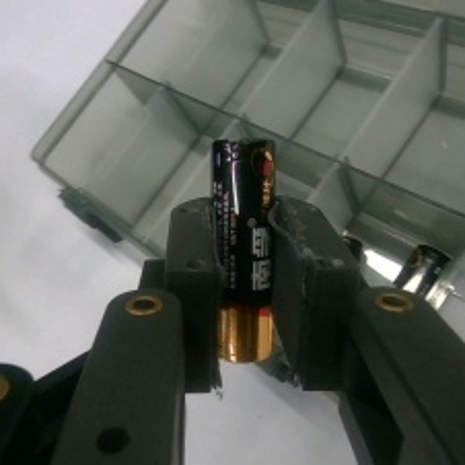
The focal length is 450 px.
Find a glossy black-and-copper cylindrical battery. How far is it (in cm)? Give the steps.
Location: (243, 182)
Endpoints: (243, 140), (243, 361)
Apparent size = 361 - 140 = 221 px
Real size: about 4.3 cm
Depth = focal length * real size / apparent size = 450 * 4.3 / 221 = 8.8 cm
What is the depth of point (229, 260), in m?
0.087
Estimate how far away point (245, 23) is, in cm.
22.4
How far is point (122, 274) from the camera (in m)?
0.230
